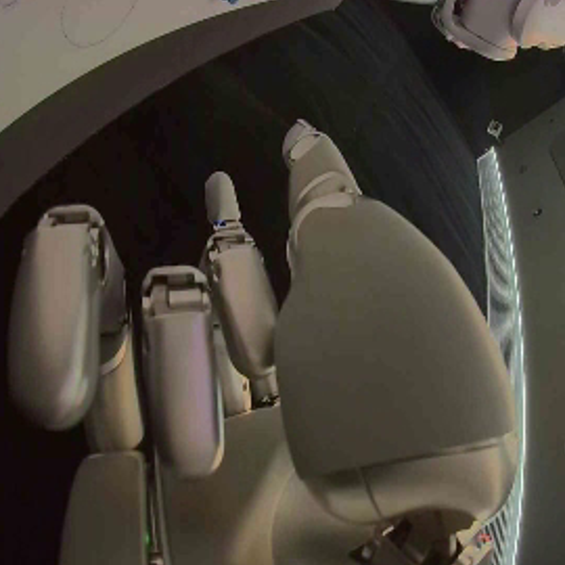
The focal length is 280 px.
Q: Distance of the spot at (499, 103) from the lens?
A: 2163 millimetres
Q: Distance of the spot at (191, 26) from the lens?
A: 260 millimetres
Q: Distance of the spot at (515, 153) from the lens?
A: 2109 millimetres
